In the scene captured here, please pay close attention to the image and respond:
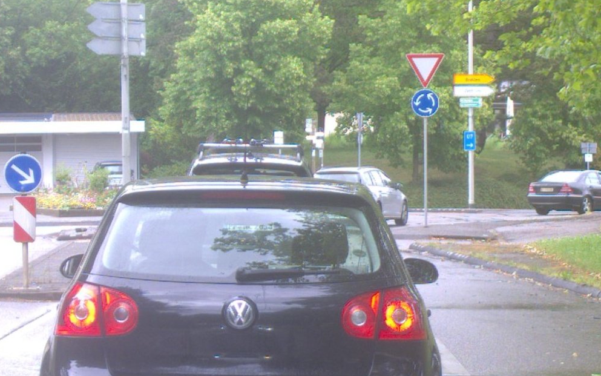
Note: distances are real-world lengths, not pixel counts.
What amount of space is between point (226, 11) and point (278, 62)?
3200 mm

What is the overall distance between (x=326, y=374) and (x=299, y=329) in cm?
20

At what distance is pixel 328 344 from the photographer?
8.28 meters

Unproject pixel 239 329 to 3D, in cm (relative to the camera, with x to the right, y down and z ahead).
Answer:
(-24, 55, 817)

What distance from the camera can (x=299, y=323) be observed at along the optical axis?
325 inches

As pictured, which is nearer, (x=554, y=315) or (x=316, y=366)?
(x=316, y=366)

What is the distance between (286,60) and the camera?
259 ft

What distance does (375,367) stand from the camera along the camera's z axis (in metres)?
8.29

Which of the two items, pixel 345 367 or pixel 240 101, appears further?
pixel 240 101

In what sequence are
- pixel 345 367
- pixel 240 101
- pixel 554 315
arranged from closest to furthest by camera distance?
pixel 345 367, pixel 554 315, pixel 240 101

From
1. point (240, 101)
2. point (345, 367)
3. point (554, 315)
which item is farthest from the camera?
point (240, 101)

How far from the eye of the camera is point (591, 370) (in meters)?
15.8

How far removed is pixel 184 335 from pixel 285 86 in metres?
70.5

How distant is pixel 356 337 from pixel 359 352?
38 cm

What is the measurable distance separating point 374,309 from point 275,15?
235 ft

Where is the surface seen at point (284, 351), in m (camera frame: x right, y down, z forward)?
(-0.06, 0.64, 8.24)

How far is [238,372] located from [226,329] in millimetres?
180

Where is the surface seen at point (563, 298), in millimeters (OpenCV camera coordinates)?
(3100, 1297, 24566)

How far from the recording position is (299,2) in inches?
3140

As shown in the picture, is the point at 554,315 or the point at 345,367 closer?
the point at 345,367

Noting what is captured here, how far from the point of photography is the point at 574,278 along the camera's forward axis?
27.1 meters

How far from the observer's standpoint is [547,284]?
88.8 feet

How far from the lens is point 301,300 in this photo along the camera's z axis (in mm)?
8295
